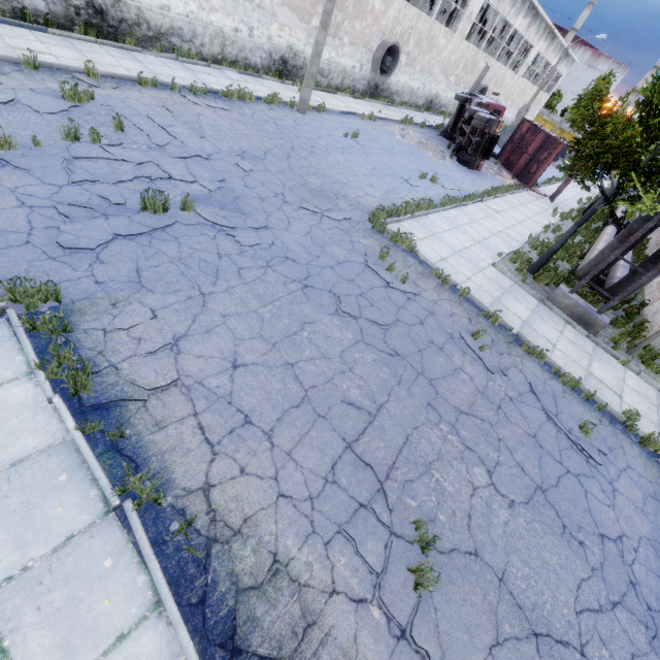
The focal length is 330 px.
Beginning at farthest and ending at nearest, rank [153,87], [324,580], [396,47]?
1. [396,47]
2. [153,87]
3. [324,580]

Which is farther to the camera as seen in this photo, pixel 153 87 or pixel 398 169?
pixel 398 169

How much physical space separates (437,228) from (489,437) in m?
8.29

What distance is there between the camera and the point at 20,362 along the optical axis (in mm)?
4023

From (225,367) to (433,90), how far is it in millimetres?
34217

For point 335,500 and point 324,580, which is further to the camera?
point 335,500

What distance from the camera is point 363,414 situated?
5355 millimetres

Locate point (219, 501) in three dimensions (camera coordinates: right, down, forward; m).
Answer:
(-1.28, 1.98, 3.81)

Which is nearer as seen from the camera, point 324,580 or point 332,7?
point 324,580

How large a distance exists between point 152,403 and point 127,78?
12.0 meters

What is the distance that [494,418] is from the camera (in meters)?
6.41

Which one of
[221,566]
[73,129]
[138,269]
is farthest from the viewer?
[73,129]

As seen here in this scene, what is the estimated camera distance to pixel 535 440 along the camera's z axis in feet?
21.0

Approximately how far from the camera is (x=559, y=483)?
5.89m

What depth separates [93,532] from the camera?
10.6 ft

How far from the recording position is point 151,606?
10.0 feet

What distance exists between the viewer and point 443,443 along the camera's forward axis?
5.54 meters

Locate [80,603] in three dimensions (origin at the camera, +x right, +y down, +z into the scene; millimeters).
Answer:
(-2195, 2413, 2908)

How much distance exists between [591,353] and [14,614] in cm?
1264

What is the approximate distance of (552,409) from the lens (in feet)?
23.7

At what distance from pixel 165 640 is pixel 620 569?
6466 millimetres

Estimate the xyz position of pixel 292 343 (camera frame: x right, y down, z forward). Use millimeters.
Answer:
(-662, 245, 5801)

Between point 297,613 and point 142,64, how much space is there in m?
16.9
